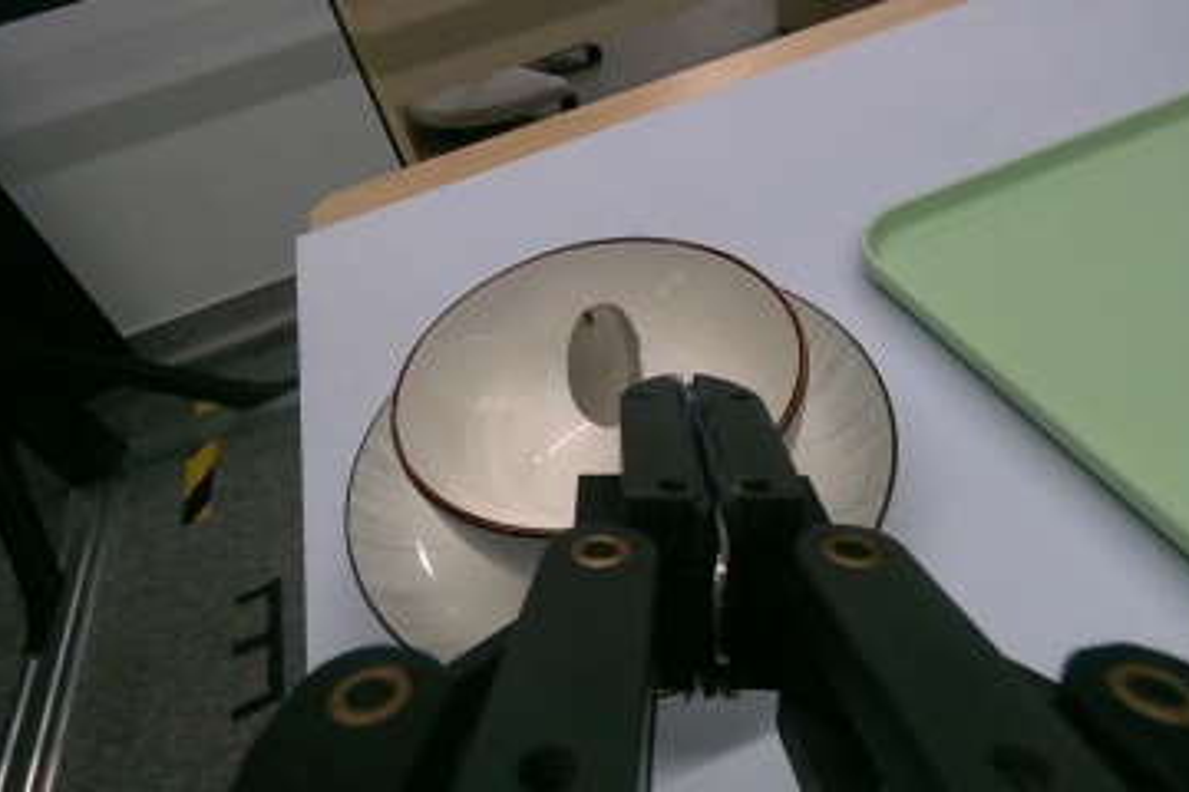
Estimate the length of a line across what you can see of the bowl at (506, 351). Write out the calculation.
True span ≈ 11.5 cm
Edge pixels: (400, 462), (775, 288)
Apparent span = √((775 − 400)² + (462 − 288)²) = 413 px
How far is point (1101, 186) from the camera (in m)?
0.320
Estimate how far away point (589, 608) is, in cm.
6.5
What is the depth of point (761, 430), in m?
0.097
